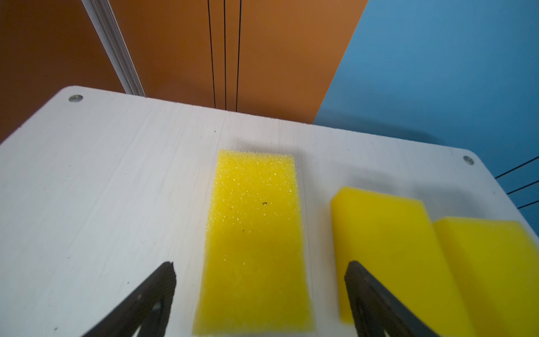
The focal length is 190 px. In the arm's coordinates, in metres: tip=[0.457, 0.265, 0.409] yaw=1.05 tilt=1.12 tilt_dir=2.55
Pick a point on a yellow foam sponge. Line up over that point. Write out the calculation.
Yellow foam sponge: at (255, 297)
Going straight down, the gripper lands at: (260, 280)
Gap right in the picture ≈ -0.002 m
Gap up in the picture ≈ -0.008 m
Picture right, in the arm's axes = (cos(yaw), sin(yaw)) = (cos(1.05), sin(1.05)) = (0.498, 0.867)
Picture up, in the arm's axes = (-sin(yaw), cos(yaw)) = (-0.867, 0.498)
Move = gap right · picture right + gap up · picture up = -0.002 · (0.498, 0.867) + (-0.008) · (-0.867, 0.498) = (0.006, -0.006) m
Target = tip + move = (0.457, 0.265) + (0.006, -0.006) = (0.463, 0.259) m
Length of the move = √(0.006² + (-0.006)²) = 0.008 m
Lined up before moving (within 0.02 m)? 0.008 < 0.02, so yes
